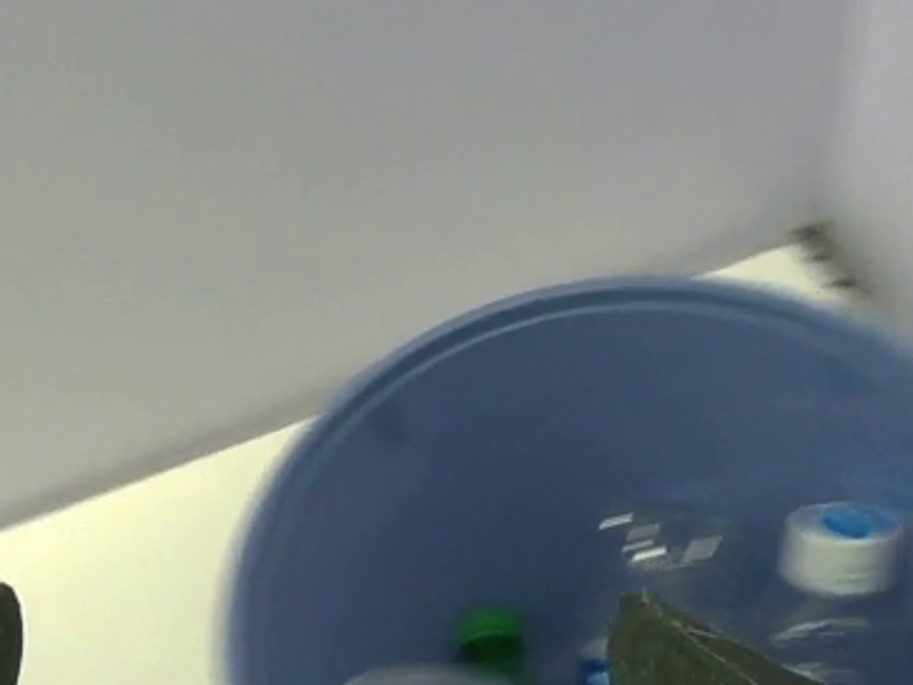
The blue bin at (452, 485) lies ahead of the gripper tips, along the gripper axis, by 18 centimeters.
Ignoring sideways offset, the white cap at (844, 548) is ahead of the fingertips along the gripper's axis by 12 centimeters.
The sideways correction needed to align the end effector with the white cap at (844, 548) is 17 centimeters to the right.
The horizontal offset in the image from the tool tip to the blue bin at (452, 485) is 5 centimeters to the right.
